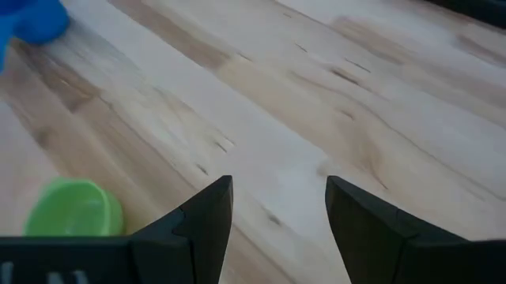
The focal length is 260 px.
1. Would the blue cup at (34,19) be too far away for the gripper fingertips to reach if they can move at most 90cm in a straight line?
no
2. Would a rightward motion of the gripper carry it away from the green cup at (76,211)?
yes
3. For reaching the blue cup at (34,19), does the green cup at (76,211) go up or down in the picture?
up
